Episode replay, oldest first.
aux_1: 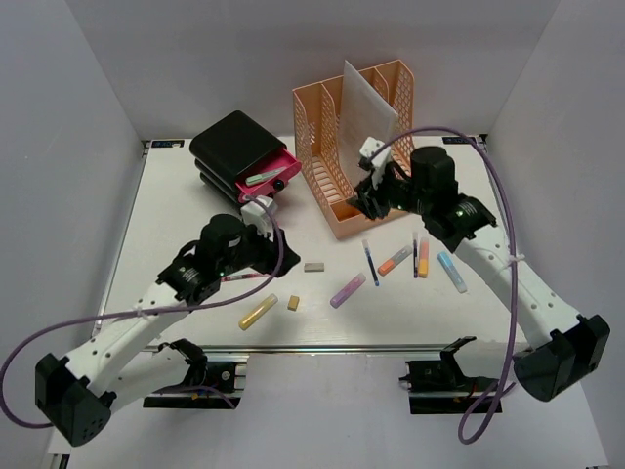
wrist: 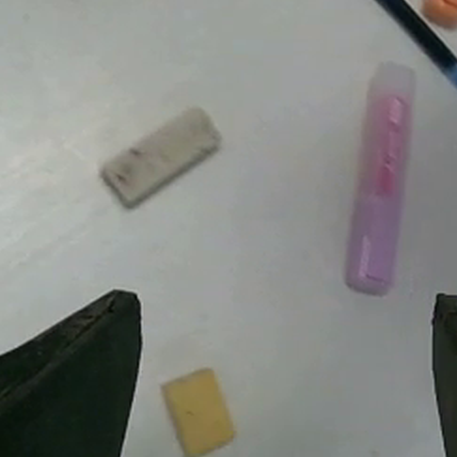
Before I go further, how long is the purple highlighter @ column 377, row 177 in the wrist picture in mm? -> Around 118 millimeters
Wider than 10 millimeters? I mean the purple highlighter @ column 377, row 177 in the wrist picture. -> Yes
